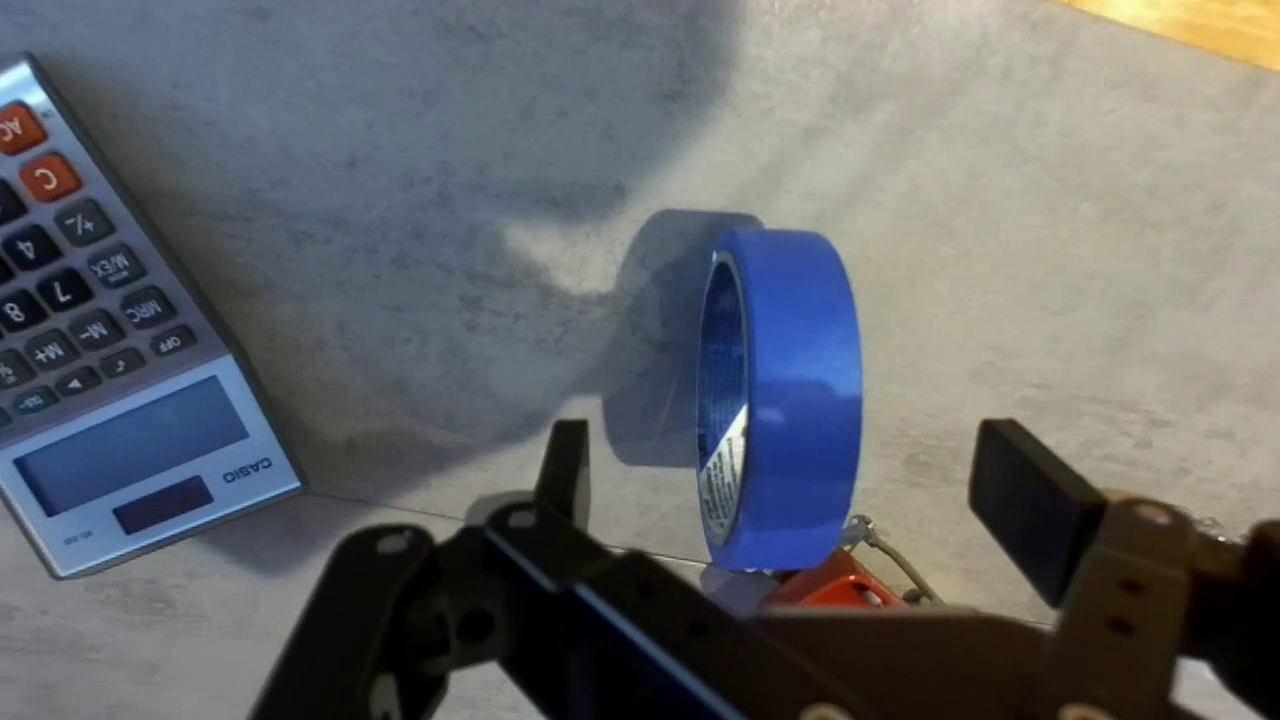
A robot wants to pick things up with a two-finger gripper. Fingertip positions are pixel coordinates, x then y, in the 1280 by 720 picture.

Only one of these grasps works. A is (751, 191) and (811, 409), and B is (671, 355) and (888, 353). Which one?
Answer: B

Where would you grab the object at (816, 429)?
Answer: [[681, 406], [870, 408]]

